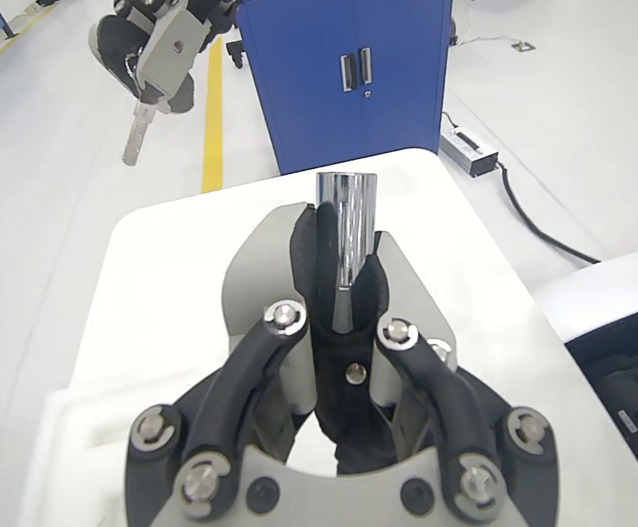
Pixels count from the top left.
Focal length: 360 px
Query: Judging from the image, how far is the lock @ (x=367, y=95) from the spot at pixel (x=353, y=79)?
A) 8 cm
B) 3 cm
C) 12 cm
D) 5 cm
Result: A)
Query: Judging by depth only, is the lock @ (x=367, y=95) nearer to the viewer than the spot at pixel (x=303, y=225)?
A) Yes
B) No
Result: B)
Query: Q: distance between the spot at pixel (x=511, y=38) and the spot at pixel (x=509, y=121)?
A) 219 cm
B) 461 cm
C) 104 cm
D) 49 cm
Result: C)
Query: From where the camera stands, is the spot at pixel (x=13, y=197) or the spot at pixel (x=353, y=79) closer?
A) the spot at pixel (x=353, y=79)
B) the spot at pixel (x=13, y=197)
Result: A)
